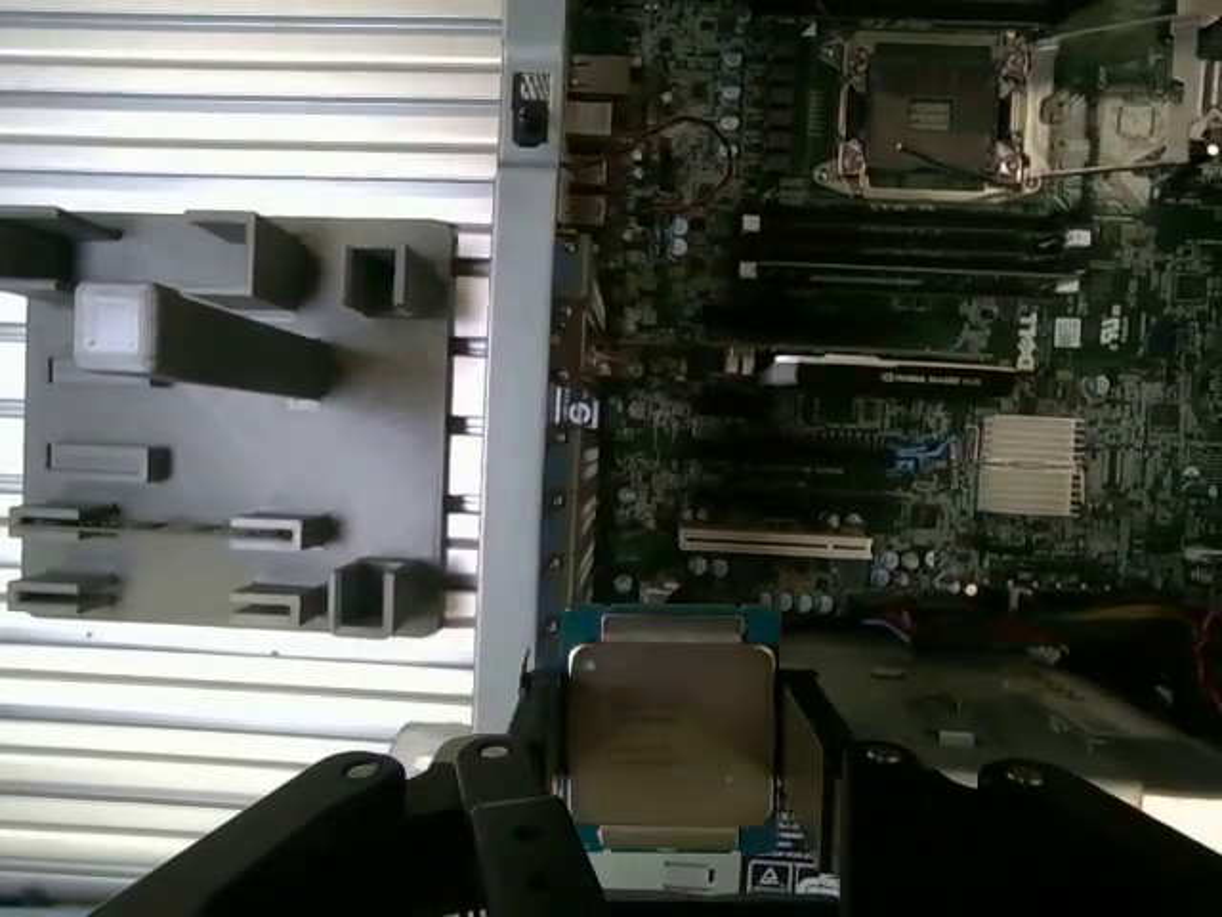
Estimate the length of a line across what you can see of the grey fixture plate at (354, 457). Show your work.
Actual size: about 21.7 cm
Edge pixels: (25, 418), (445, 424)
Size in the image = sqrt((445 - 25)^2 + (424 - 418)^2) = 420 px
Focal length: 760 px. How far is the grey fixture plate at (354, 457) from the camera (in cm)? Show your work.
Distance from the camera = focal length * actual size / size in the image = 760 * 21.7 / 420 = 39.3 cm
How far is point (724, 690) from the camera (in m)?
0.155
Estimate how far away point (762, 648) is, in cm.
15.7
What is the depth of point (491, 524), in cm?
20.4
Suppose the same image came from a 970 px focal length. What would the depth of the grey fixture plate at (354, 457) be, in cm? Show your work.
Distance from the camera = focal length * actual size / size in the image = 970 * 21.7 / 420 = 50.1 cm
